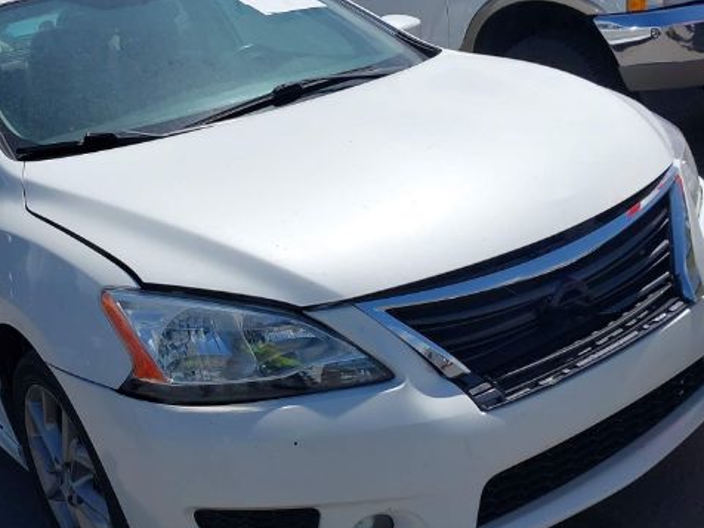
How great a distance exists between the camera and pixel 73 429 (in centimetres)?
303

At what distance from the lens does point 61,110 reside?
3.56 meters

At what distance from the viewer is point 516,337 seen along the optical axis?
8.72 feet

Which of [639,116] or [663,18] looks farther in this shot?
[663,18]

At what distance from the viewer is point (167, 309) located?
104 inches

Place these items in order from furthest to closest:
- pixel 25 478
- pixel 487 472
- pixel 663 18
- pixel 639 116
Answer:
1. pixel 663 18
2. pixel 25 478
3. pixel 639 116
4. pixel 487 472

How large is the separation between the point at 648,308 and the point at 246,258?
1063 mm

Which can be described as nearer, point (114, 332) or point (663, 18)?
point (114, 332)

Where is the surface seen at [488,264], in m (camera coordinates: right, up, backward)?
(0.33, 0.00, -2.65)

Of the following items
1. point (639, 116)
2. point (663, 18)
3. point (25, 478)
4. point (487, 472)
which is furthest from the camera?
point (663, 18)

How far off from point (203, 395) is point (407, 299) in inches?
20.8

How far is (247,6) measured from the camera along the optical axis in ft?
13.9

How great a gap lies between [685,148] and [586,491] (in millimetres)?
1230

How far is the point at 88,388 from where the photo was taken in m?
2.74

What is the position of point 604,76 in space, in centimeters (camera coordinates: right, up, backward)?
(134, 100, -587)

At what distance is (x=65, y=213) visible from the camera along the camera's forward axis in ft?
9.86

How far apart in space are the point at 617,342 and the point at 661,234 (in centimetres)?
40

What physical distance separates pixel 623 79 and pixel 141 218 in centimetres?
352

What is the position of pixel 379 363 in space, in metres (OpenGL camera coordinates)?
(0.06, -0.23, -2.54)

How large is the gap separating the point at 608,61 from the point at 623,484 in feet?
11.5

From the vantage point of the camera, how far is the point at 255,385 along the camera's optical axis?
8.41 ft

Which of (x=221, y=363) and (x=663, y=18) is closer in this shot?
(x=221, y=363)

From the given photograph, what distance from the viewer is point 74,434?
10.00 feet
